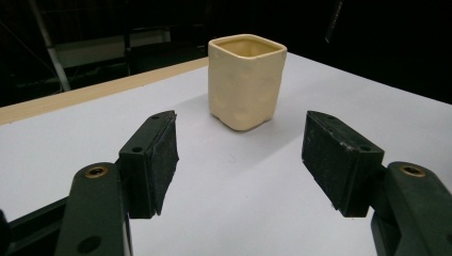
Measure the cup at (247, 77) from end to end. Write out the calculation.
Actual size ≈ 13.8 cm
Endpoints: (247, 34), (247, 129)
Apparent size = 129 − 34 = 95 px
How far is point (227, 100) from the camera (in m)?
0.31
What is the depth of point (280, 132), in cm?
33.3
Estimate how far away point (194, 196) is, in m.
0.24
